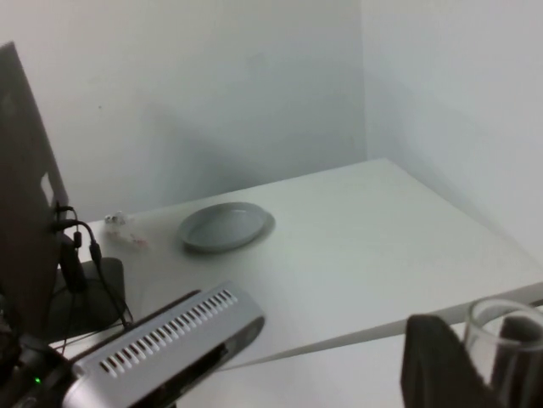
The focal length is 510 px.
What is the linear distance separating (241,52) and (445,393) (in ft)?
3.360

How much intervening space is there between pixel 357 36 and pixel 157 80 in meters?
0.426

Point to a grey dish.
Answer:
[226,226]

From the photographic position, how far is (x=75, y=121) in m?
1.024

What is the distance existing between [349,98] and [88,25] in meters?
0.555

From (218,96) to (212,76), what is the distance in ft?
0.138

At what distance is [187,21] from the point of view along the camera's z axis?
38.76 inches

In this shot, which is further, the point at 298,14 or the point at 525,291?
the point at 298,14

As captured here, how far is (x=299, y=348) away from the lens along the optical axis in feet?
2.089

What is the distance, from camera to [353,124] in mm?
1173

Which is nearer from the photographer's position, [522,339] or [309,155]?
[522,339]

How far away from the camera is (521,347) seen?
0.105m

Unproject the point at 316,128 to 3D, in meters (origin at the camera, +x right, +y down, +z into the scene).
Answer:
(0.116, -0.183, 1.158)

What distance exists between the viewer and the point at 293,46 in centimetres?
106.2

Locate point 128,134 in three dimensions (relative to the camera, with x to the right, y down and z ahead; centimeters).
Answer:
(-28.1, -15.5, 106.0)

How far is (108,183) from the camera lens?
109.8 cm

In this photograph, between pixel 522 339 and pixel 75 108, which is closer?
pixel 522 339

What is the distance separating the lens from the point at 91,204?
3.654 feet
